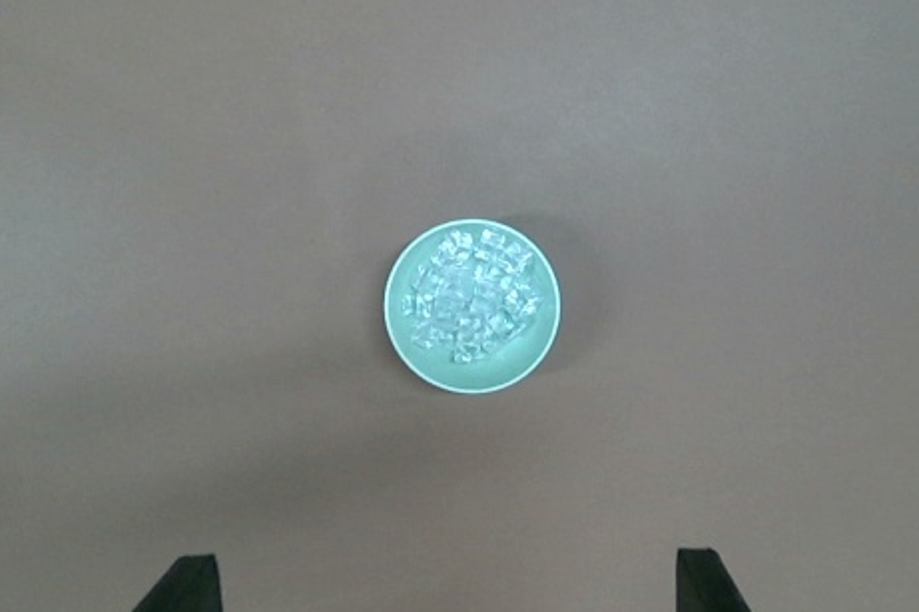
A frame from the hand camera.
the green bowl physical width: 134 mm.
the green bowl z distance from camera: 611 mm.
